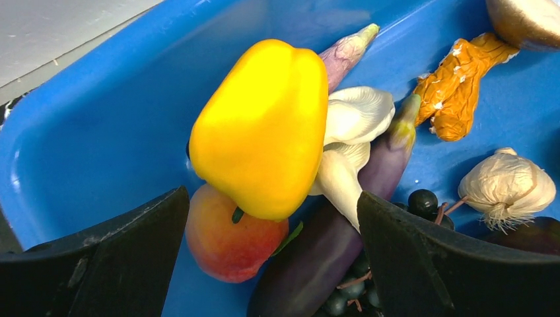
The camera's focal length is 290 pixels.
**Question:** How far does the surface at (459, 212) lie from the point of view of this shot (inches)? Just the number.
**Answer:** 8.7

**Question:** Range to the surface at (343, 170) (inches)? Just the number.
**Answer:** 7.2

**Question:** Say how far the surface at (388, 100) is from the surface at (343, 170). (in inches) Just the number.
**Answer:** 2.4

**Question:** Estimate the depth separation of the surface at (388, 100) relative to the surface at (256, 86). (in inches) Just the number.
**Answer:** 2.5

**Question:** What's the range from the camera to the surface at (65, 214) (inches)? Just the number.
**Answer:** 5.4

